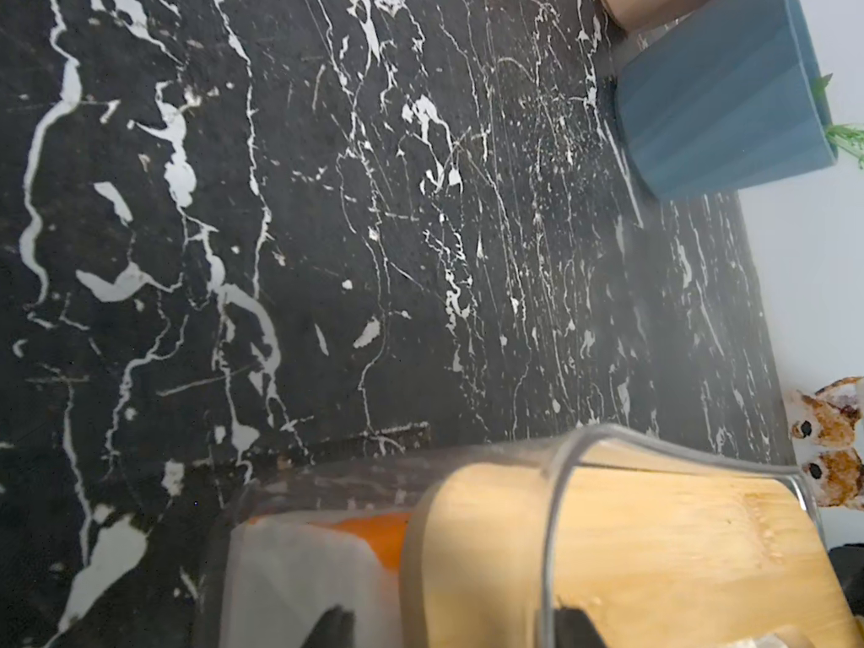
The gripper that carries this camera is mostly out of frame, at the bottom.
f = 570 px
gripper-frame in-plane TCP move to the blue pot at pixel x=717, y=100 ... 17 cm right and 4 cm up
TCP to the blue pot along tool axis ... 33 cm
